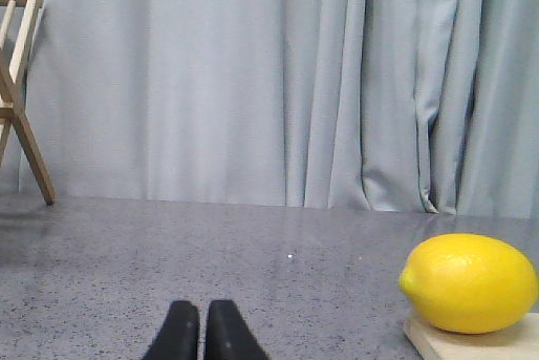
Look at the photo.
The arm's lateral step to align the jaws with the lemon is 6.5 in right.
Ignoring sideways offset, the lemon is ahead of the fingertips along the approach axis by 7.0 in.
